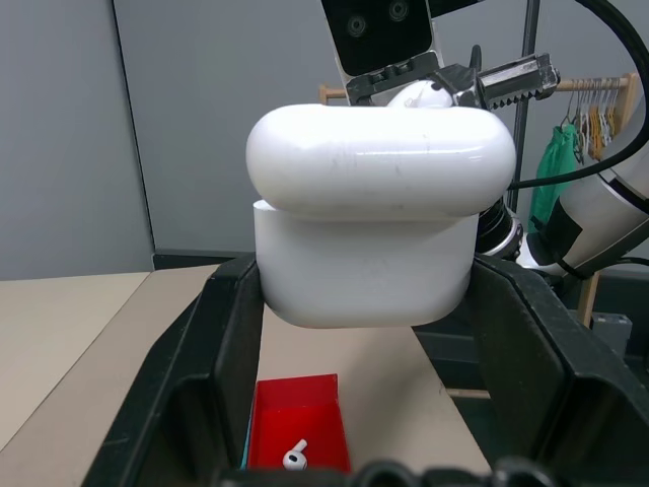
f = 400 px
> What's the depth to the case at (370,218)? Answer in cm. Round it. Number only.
8
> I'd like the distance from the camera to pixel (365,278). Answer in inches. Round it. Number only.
3
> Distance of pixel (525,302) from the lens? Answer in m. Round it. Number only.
0.07
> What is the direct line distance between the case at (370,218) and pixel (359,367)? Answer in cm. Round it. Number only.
34
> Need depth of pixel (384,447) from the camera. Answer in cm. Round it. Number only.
30
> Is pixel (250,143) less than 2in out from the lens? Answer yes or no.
No
